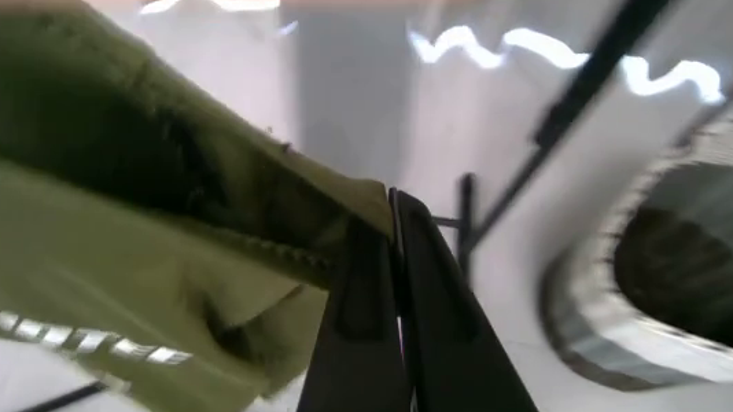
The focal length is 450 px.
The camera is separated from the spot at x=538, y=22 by 118.9 cm.
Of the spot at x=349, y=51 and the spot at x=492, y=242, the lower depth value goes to the spot at x=492, y=242.
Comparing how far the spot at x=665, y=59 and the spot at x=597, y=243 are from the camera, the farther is the spot at x=665, y=59.
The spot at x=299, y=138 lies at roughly 111.0 cm from the camera.
